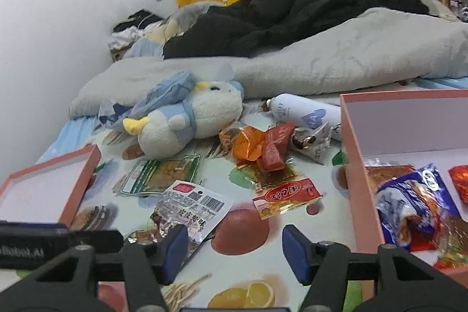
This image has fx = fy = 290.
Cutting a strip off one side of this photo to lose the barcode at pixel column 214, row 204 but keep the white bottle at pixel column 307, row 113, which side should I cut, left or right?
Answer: left
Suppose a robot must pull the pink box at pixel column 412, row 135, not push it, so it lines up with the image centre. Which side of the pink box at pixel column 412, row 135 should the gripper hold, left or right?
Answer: left
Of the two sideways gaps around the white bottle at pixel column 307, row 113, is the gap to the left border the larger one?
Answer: yes
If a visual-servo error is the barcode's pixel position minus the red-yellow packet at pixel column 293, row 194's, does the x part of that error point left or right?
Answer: left
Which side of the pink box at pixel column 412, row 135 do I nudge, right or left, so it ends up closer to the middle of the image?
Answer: right
